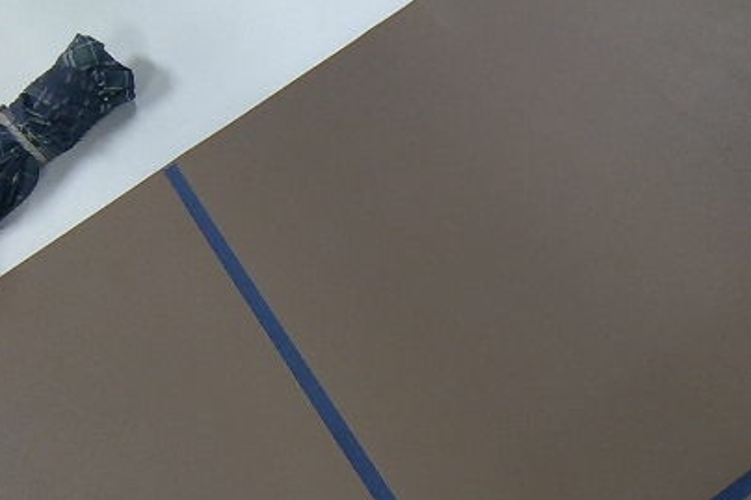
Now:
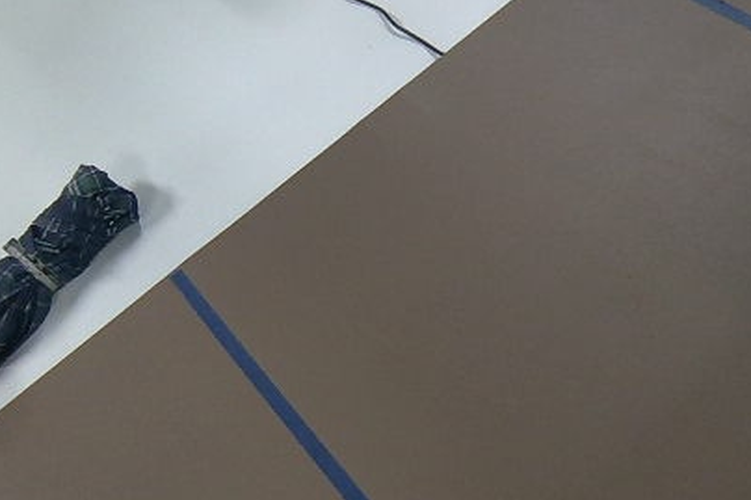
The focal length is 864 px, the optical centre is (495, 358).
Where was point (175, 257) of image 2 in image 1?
[170, 149]
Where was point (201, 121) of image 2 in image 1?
[207, 0]
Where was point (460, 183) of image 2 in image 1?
[468, 108]
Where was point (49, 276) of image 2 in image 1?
[38, 148]
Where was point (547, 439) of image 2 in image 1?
[527, 384]
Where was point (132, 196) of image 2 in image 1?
[129, 72]
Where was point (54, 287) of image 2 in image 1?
[43, 159]
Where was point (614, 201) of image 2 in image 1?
[622, 148]
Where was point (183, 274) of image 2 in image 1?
[177, 169]
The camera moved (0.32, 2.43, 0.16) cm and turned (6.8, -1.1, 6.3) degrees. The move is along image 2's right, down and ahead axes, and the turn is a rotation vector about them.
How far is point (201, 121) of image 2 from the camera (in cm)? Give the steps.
Match in image 1: (207, 0)
Lens distortion: small
Corrected for the turn = (207, 0) rotated by (-6.8, 1.1, -6.3) degrees = (206, 147)
Parallax in y = 147 - 121 = 26 px
Pixels from centre = 147 - 358 = -211 px
Depth = (focal length * move down - pixels from centre * move ahead) / parallax = (864 * 2.43 - (-211) * 0.16) / 26 = (2099.52 - (-33.76)) / 26 = 2133.28 / 26 = 82.0 cm
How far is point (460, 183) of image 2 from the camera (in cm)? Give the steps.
Match in image 1: (468, 108)
Lens distortion: small
Corrected for the turn = (468, 108) rotated by (-6.8, 1.1, -6.3) degrees = (464, 219)
Parallax in y = 219 - 183 = 36 px
Pixels from centre = 219 - 358 = -139 px
Depth = (focal length * move down - pixels from centre * move ahead) / parallax = (864 * 2.43 - (-139) * 0.16) / 36 = (2099.52 - (-22.24)) / 36 = 2121.76 / 36 = 58.9 cm
